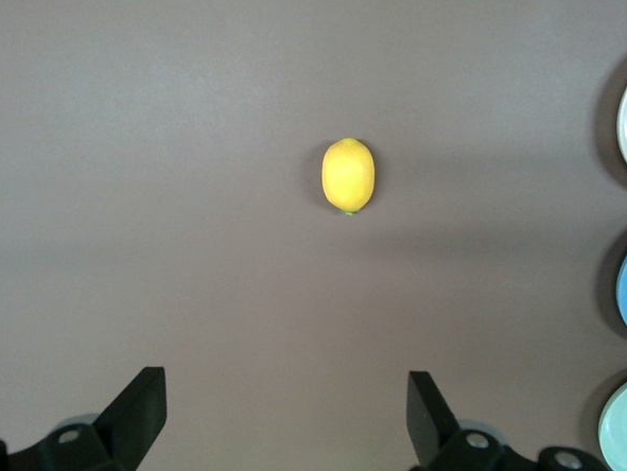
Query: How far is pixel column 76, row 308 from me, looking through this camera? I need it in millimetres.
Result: Roughly 580 millimetres.
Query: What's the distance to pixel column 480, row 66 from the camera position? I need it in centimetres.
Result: 48.7 centimetres.
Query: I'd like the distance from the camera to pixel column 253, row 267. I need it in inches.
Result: That's 21.9 inches.
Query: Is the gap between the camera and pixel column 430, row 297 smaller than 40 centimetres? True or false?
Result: False.
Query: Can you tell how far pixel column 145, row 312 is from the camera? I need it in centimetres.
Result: 57.8 centimetres from the camera.
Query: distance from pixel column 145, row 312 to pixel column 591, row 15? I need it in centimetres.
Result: It's about 67.3 centimetres.
